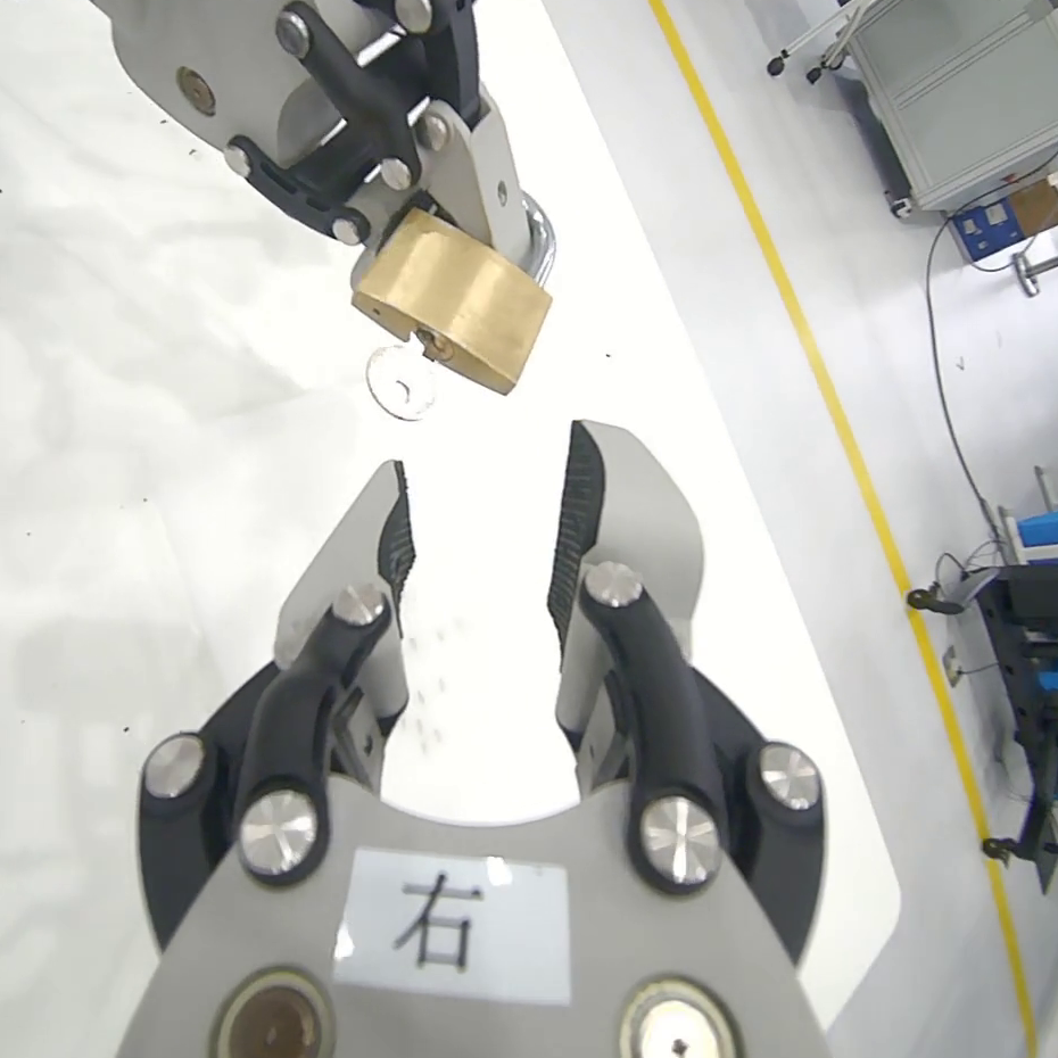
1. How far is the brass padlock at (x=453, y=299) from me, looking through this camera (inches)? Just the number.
5.2
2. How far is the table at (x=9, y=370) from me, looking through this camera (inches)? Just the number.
10.0
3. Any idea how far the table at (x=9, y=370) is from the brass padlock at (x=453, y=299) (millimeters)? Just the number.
254
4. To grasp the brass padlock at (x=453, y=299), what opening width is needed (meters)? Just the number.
0.030
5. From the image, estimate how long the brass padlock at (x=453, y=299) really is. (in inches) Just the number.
1.8
